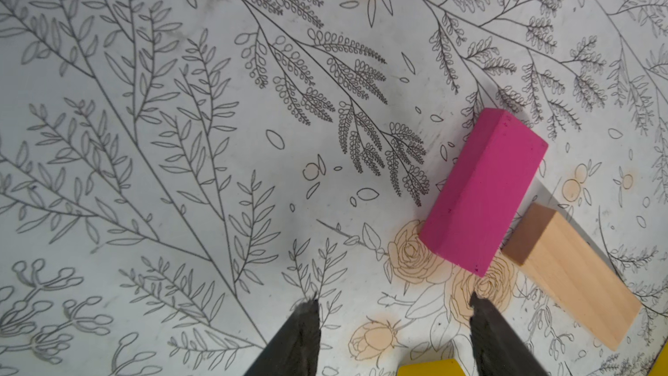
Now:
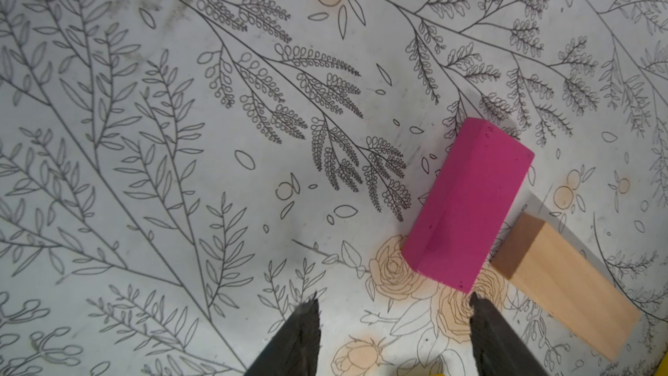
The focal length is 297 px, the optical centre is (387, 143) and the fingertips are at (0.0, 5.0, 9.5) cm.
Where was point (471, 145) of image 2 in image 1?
[488, 135]
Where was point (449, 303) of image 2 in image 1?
[461, 289]
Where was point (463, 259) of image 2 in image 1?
[477, 245]
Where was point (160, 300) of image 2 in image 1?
[189, 273]
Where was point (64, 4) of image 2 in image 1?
out of view
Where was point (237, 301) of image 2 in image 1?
[262, 277]
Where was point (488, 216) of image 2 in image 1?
[502, 204]
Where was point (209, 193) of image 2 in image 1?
[240, 170]
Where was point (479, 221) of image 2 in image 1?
[494, 209]
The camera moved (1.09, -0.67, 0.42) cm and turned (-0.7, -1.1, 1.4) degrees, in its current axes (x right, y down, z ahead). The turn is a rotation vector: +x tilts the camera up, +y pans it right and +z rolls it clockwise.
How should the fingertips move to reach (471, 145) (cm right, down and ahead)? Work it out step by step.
In image 1: (488, 135)
Lens distortion: small
With the camera's turn undone = (488, 135) rotated by (0.7, 1.1, -1.4) degrees = (494, 129)
Disparity in x = 494 - 471 = 23 px
Pixels from centre = 494 - 387 = 107 px
Depth = (focal length · move right - pixels from centre · move ahead) / disparity = (297 · 1.09 - 107 · 0.42) / 23 = (323.73 - 44.94) / 23 = 278.79 / 23 = 12.1 cm
Right of the camera = (x - centre x) · depth / focal length = (471 - 387) · 12.1 / 297 = 3.4 cm
Down from the camera = (y - centre y) · depth / focal length = (145 - 143) · 12.1 / 297 = 0.1 cm
From the fingertips = (right, down, depth) - fingertips = (3.4, 0.1, 12.1) - (0.0, 5.0, 9.5) = (3.4, -4.9, 2.6) cm
Between the fingers? no
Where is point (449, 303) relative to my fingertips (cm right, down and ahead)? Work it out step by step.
In image 1: (461, 289)
Lens distortion: small
With the camera's turn undone = (461, 289) rotated by (0.7, 1.1, -1.4) degrees = (470, 283)
Disparity in x = 470 - 449 = 21 px
Pixels from centre = 470 - 387 = 83 px
Depth = (focal length · move right - pixels from centre · move ahead) / disparity = (297 · 1.09 - 83 · 0.42) / 21 = (323.73 - 34.86) / 21 = 288.87 / 21 = 13.8 cm
Right of the camera ≈ 2.9 cm
Down from the camera ≈ 7.0 cm
From the fingertips = (right, down, depth) - fingertips = (2.9, 7.0, 13.8) - (0.0, 5.0, 9.5) = (2.9, 2.0, 4.3) cm
Between the fingers? no
